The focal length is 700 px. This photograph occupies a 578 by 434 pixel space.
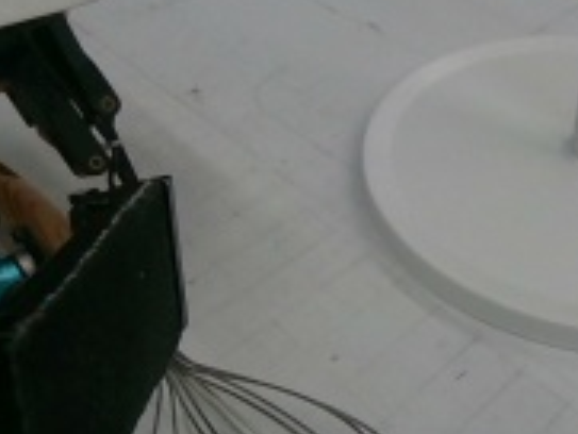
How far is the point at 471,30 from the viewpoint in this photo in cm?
40.6

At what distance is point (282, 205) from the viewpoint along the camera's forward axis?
31.0cm

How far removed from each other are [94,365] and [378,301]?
0.193 m

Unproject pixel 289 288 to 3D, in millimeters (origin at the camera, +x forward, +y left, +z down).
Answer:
(273, -1, 28)

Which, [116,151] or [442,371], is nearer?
[442,371]

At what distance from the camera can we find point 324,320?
0.852ft

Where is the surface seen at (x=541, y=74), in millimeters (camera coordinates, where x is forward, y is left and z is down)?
(343, -131, -74)

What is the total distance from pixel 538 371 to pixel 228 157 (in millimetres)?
177

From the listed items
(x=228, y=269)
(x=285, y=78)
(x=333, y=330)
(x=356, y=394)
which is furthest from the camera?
(x=285, y=78)

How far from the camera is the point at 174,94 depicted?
38.8 centimetres

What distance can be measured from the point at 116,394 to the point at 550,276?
200 millimetres

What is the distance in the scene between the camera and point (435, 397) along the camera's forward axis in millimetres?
230

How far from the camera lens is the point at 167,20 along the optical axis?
17.84 inches

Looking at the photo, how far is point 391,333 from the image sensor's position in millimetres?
251

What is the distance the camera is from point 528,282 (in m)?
0.246

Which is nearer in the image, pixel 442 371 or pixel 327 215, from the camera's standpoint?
pixel 442 371

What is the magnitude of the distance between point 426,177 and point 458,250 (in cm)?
4.5

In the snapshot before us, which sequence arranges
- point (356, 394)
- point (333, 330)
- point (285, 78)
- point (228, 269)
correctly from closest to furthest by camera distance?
point (356, 394) < point (333, 330) < point (228, 269) < point (285, 78)

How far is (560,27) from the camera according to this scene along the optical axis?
1.309 ft

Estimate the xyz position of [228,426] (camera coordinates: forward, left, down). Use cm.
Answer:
(23.4, 1.9, 6.8)

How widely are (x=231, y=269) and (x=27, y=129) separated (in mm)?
158

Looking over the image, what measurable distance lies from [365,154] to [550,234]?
0.090m
